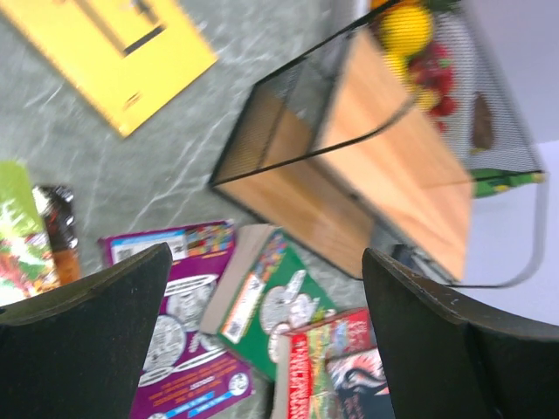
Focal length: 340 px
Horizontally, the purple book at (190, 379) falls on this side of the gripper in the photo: left
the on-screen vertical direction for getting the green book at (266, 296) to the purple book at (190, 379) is down
